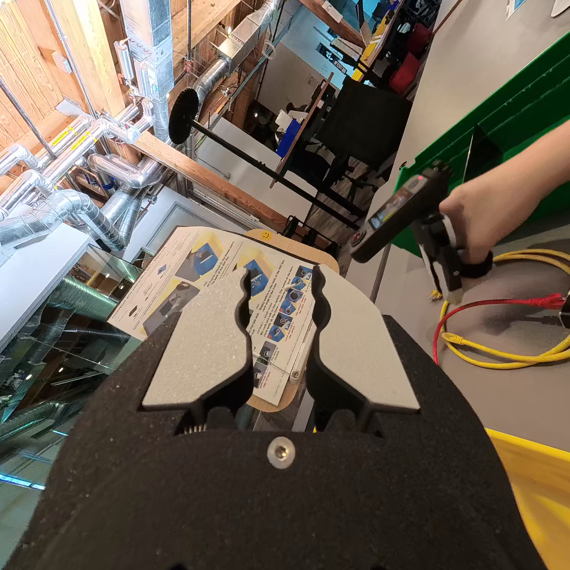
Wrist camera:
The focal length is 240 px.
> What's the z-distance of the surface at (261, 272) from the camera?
20.0 in
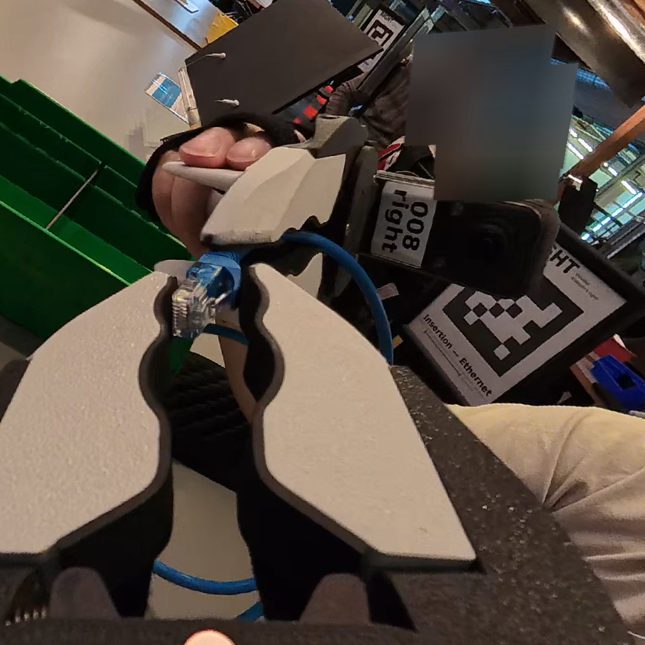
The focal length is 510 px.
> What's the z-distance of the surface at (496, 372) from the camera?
34.8 in
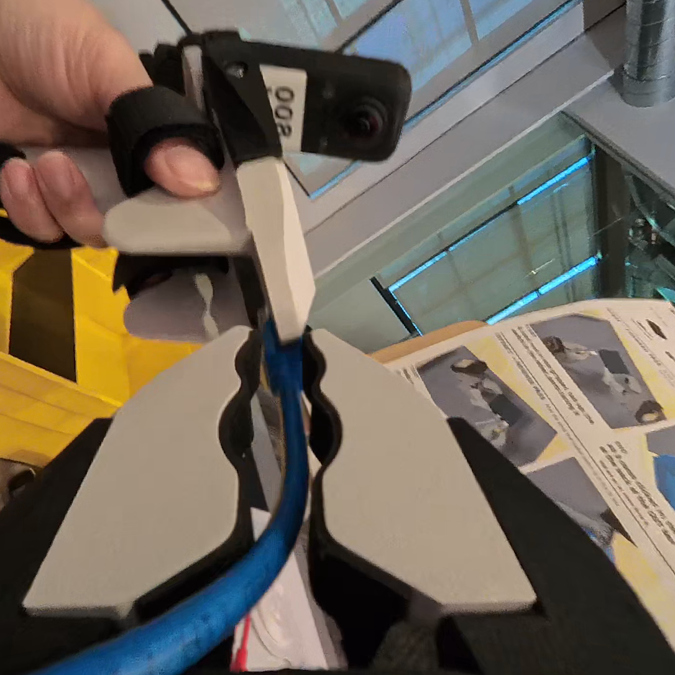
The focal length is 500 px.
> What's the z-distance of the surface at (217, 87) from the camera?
6.6 in
